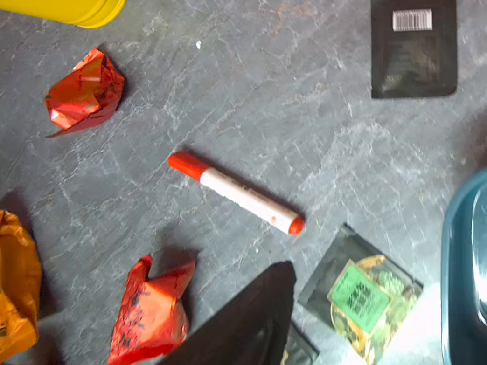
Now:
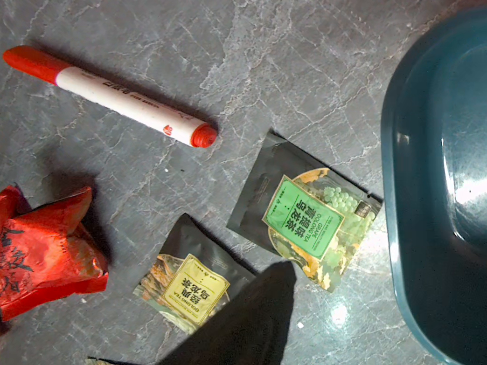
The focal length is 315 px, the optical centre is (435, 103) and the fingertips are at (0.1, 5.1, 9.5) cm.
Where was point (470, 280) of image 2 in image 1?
out of view
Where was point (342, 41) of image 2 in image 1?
[405, 163]
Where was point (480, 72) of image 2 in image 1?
out of view
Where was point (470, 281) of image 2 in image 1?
out of view
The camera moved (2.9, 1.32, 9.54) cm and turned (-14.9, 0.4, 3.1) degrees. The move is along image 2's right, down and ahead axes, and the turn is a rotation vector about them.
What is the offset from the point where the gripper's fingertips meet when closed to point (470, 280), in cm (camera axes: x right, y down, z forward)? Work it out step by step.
In image 1: out of view, so can't triangulate
Depth ≈ 19.9 cm
Right of the camera ≈ 2.2 cm
Down from the camera ≈ 10.5 cm
From the fingertips = (right, down, depth) − fingertips = (2.2, 10.5, 19.9) − (0.1, 5.1, 9.5) = (2.1, 5.4, 10.4) cm
Would the fingertips close on that exact spot? no
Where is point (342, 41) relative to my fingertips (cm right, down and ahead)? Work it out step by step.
In image 1: (405, 163)
Lens distortion: small
Corrected for the turn = (405, 163) rotated by (14.9, -0.4, -3.1) degrees = (404, 82)
Disparity in x = 404 − 342 = 62 px
Pixels from centre = 404 − 435 = -31 px
Depth = (focal length × move right − pixels from centre × move ahead) / disparity = (315 × 2.9 − (-31) × 9.54) / 62 = (913.5 − (-295.74)) / 62 = 1209.24 / 62 = 19.5 cm
Right of the camera ≈ -5.8 cm
Down from the camera ≈ -3.5 cm
From the fingertips = (right, down, depth) − fingertips = (-5.8, -3.5, 19.5) − (0.1, 5.1, 9.5) = (-5.9, -8.6, 10.0) cm
Would the fingertips close on that exact spot? no
